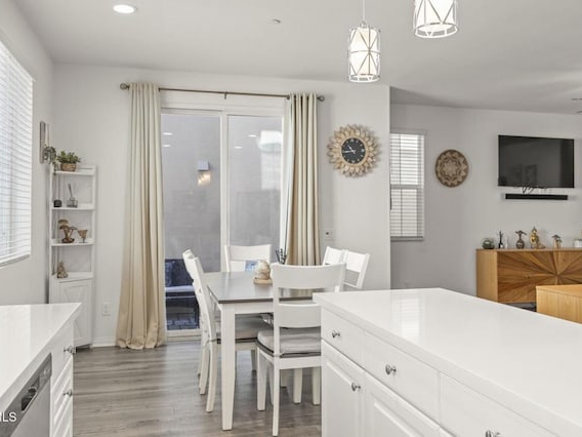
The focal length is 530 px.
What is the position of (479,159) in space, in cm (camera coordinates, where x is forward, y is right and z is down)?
(695, 247, -78)

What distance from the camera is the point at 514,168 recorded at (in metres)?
7.00

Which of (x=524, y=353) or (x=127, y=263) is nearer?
(x=524, y=353)

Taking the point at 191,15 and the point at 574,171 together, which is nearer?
the point at 191,15

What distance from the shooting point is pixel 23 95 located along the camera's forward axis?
3.97 m

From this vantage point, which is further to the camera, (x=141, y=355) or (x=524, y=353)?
(x=141, y=355)

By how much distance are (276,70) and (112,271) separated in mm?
2493

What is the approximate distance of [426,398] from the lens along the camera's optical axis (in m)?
1.33

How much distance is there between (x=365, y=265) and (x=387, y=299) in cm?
136

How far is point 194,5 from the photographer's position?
367 cm

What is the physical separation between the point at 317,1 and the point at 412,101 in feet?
10.4

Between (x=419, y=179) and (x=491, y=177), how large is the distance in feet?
3.40

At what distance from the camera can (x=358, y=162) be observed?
5.65m

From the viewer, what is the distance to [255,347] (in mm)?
3258

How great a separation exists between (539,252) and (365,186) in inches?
103

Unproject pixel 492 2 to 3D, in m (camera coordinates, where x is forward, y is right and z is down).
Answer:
(3.59, 1.37, -1.47)

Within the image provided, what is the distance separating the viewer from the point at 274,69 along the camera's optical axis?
5168 millimetres

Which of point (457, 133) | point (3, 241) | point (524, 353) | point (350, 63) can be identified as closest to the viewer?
point (524, 353)

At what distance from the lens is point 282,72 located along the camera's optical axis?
528 centimetres

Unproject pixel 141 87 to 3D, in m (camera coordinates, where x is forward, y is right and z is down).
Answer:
(5.06, -1.41, -1.24)

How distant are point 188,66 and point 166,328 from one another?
255 centimetres

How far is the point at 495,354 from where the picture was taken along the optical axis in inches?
49.2

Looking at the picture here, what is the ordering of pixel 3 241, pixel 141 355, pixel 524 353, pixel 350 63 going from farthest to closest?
pixel 141 355 → pixel 3 241 → pixel 350 63 → pixel 524 353
